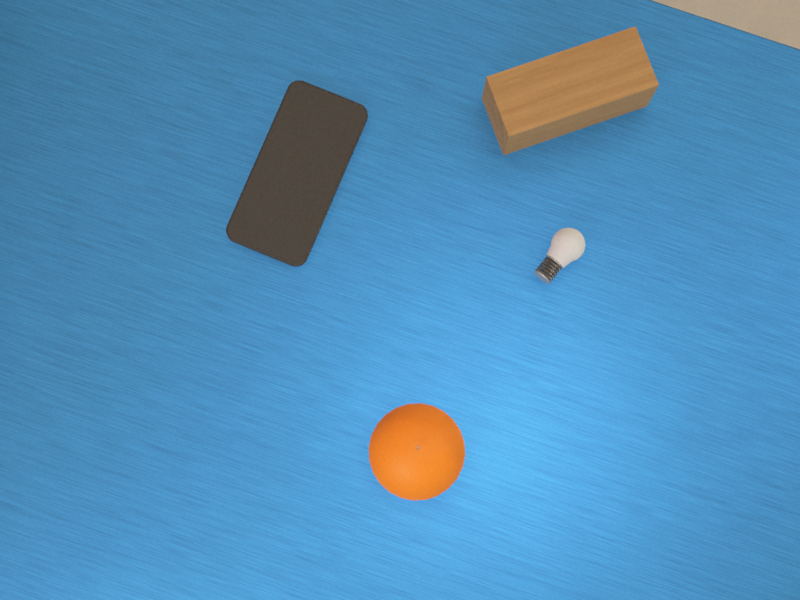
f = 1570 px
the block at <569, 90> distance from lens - 1.24 m
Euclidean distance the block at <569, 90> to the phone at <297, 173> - 0.23 m
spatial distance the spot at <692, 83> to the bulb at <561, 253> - 0.19 m
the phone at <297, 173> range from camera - 1.27 m
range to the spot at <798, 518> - 1.24 m
